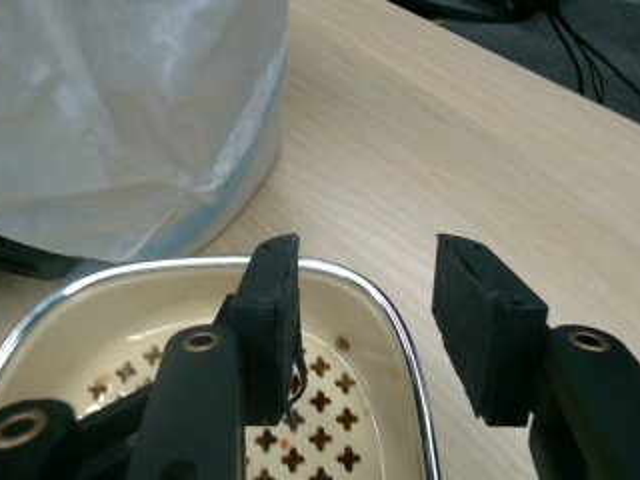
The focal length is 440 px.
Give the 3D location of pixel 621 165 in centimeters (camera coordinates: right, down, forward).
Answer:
(24.3, -6.0, 34.3)

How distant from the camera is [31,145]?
18.7cm

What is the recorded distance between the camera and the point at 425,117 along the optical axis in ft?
1.268

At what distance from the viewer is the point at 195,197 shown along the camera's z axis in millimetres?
258

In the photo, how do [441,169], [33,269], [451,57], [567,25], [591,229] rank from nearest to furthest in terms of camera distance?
[33,269] < [591,229] < [441,169] < [451,57] < [567,25]

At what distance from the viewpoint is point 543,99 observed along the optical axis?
39.1 centimetres

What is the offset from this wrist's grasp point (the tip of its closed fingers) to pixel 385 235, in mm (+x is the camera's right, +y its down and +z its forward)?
(37, -10, 207)

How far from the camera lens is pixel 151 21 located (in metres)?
0.183

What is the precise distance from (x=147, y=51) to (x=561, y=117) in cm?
34.7

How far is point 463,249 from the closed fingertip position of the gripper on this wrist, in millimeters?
28

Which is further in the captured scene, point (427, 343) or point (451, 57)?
point (451, 57)

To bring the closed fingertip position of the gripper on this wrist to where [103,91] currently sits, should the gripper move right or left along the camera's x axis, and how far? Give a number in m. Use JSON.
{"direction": "left", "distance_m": 0.101}

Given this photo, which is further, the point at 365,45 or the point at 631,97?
the point at 631,97

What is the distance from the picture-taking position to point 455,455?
0.235 meters

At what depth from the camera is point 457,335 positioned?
0.295 feet

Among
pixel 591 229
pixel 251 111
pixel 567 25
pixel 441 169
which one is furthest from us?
pixel 567 25

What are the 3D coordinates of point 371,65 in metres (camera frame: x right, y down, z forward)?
(0.052, -0.176, 0.435)

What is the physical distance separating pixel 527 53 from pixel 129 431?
1689mm

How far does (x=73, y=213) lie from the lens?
0.756 feet

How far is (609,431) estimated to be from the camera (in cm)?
5.1

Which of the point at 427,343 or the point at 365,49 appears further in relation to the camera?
the point at 365,49

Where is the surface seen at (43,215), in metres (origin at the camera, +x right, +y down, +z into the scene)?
(-0.144, -0.013, 0.228)

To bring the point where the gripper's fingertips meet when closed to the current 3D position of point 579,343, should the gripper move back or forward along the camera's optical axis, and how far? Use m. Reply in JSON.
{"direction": "back", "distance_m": 0.044}

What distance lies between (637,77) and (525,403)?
1.683 meters

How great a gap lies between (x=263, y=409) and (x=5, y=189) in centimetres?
19.2

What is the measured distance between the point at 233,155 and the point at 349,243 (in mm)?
106

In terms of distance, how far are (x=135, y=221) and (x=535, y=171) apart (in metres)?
0.297
